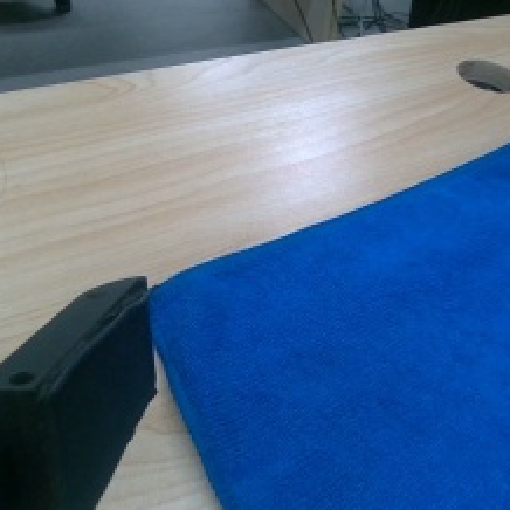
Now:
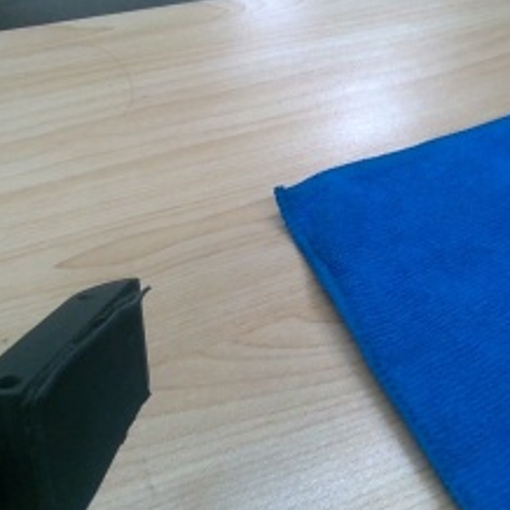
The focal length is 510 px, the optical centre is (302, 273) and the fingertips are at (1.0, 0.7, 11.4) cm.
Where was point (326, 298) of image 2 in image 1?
[178, 408]
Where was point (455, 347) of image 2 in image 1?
[303, 454]
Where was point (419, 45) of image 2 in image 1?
[306, 125]
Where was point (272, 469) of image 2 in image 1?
out of view
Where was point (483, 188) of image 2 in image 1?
[348, 279]
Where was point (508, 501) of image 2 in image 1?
out of view
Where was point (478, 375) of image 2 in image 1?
[323, 484]
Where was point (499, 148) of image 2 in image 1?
[369, 235]
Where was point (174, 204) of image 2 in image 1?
[33, 308]
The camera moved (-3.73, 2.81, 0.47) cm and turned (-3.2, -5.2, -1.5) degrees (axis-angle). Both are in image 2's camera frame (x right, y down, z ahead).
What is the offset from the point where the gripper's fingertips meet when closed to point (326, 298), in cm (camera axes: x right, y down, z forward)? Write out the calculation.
Match in image 1: (178, 408)
Lens distortion: small
With the camera's turn undone = (178, 408) rotated by (3.2, 5.2, 1.5) degrees = (224, 373)
Parallax in x = 224 - 326 = -102 px
Pixels from centre = 224 - 302 = -78 px
Depth = (focal length * move right - pixels from centre * move ahead) / parallax = (510 * (-3.73) - (-78) * 0.47) / (-102) = (-1902.3 - (-36.66)) / (-102) = -1865.64 / (-102) = 18.3 cm
Right of the camera = (x - centre x) * depth / focal length = (326 - 302) * 18.3 / 510 = 0.9 cm
Down from the camera = (y - centre y) * depth / focal length = (298 - 273) * 18.3 / 510 = 0.9 cm
Offset = (right, down, depth) - fingertips = (0.9, 0.9, 18.3) - (1.0, 0.7, 11.4) = (-0.1, 0.2, 6.9) cm
Would the fingertips close on that exact spot? no
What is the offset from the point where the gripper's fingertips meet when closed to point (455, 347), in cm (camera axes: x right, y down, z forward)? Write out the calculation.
Match in image 1: (303, 454)
Lens distortion: small
With the camera's turn undone = (303, 454) rotated by (3.2, 5.2, 1.5) degrees = (345, 424)
Parallax in x = 345 - 455 = -110 px
Pixels from centre = 345 - 302 = 43 px
Depth = (focal length * move right - pixels from centre * move ahead) / parallax = (510 * (-3.73) - 43 * 0.47) / (-110) = (-1902.3 - 20.21) / (-110) = -1922.51 / (-110) = 17.5 cm
Right of the camera = (x - centre x) * depth / focal length = (455 - 302) * 17.5 / 510 = 5.2 cm
Down from the camera = (y - centre y) * depth / focal length = (347 - 273) * 17.5 / 510 = 2.5 cm
Offset = (right, down, depth) - fingertips = (5.2, 2.5, 17.5) - (1.0, 0.7, 11.4) = (4.2, 1.8, 6.1) cm
Would the fingertips close on that exact spot? no
